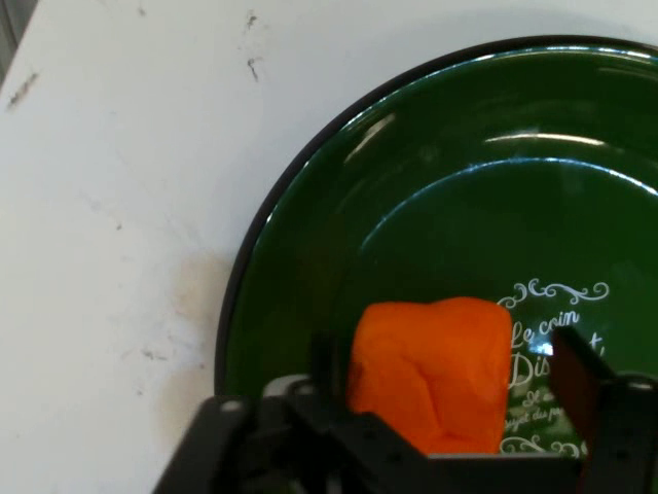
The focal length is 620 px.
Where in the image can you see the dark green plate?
column 308, row 226

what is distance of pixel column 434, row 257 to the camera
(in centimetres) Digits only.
23.1

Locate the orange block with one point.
column 432, row 360

